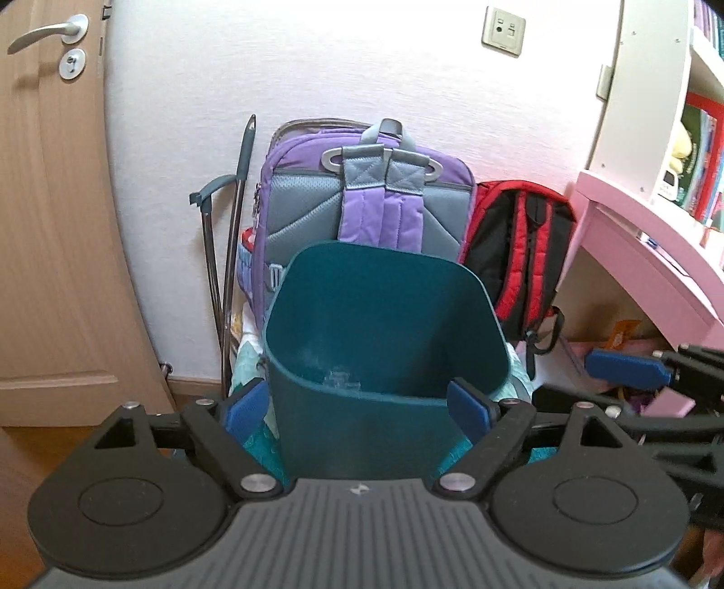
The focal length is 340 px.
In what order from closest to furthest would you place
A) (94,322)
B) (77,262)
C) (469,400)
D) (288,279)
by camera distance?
(469,400)
(288,279)
(77,262)
(94,322)

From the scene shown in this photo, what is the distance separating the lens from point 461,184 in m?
0.43

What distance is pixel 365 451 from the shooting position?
0.30m

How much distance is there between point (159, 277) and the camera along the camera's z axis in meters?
0.68

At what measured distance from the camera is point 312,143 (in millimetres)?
369

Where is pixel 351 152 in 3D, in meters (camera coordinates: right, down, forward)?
(-0.008, -0.175, 0.371)

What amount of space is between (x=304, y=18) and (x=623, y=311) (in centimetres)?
122.9

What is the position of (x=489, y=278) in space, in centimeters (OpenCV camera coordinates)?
(25.8, -4.5, 63.5)

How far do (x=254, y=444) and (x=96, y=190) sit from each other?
509mm

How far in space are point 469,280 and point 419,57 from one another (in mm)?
400

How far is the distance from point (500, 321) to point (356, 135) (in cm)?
48.4

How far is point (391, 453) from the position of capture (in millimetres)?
300

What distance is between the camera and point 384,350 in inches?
19.92

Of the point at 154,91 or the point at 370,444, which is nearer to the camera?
the point at 370,444

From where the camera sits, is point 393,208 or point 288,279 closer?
point 288,279

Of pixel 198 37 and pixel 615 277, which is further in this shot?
pixel 615 277

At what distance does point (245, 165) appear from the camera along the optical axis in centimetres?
53.9

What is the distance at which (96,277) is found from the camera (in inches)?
20.72

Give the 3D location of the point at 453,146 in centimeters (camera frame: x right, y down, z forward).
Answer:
(17.9, -29.1, 57.5)

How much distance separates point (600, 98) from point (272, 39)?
67.5 centimetres

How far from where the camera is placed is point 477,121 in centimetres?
54.5

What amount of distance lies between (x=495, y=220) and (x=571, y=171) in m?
0.26

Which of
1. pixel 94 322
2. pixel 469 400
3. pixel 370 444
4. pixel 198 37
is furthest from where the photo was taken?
pixel 94 322
